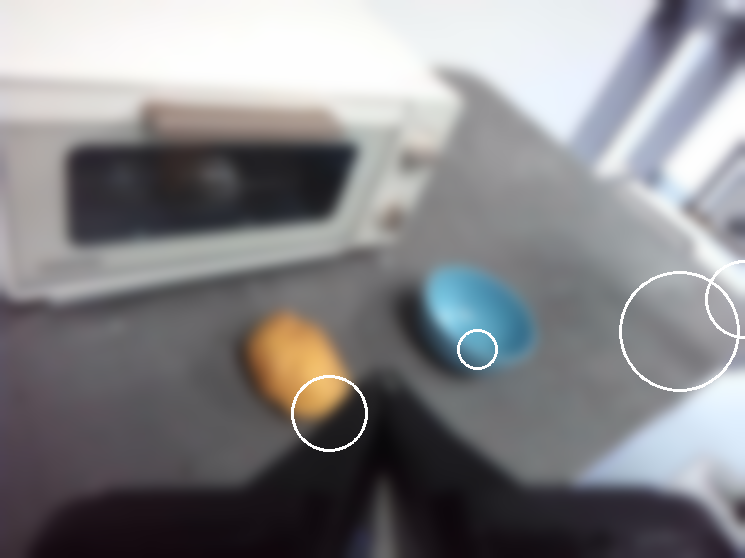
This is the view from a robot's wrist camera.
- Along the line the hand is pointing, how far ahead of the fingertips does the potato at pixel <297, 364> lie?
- 24.4 cm
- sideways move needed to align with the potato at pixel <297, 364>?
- left 6.4 cm
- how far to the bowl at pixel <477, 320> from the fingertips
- 44.9 cm
